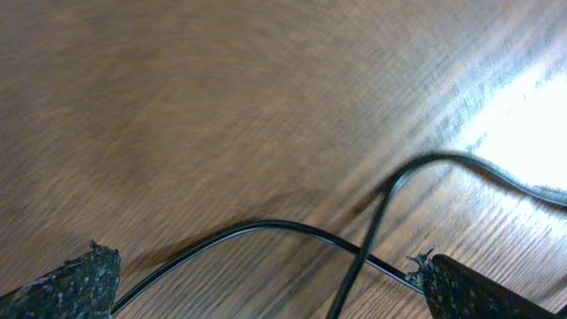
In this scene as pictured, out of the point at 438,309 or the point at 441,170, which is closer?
the point at 438,309

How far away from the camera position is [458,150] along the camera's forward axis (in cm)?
12.7

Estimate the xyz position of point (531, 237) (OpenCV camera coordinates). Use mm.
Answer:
(101, 32, 131)

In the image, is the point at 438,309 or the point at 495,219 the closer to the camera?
the point at 438,309

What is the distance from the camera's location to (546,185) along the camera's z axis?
0.428ft

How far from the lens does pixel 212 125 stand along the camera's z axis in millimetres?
121

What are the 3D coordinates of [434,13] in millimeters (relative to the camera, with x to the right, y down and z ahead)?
(59, -57, 124)

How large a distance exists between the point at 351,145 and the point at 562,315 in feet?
0.366

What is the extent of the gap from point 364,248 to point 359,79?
2.57 inches

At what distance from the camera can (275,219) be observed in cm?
12.4

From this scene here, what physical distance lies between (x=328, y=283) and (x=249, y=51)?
95 millimetres

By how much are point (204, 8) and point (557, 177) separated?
0.507 ft

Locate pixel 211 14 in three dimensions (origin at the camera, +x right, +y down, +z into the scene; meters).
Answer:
(-0.027, -0.054, 0.119)

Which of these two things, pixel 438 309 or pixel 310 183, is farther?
pixel 310 183

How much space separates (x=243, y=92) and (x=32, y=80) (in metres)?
0.078

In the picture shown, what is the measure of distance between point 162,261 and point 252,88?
0.074 metres

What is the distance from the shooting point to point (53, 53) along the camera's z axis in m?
0.116

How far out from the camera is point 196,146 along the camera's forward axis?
0.121 m

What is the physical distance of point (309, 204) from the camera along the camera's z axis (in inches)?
4.91

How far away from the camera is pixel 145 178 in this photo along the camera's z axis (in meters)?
0.121

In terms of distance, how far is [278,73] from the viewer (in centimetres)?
12.1
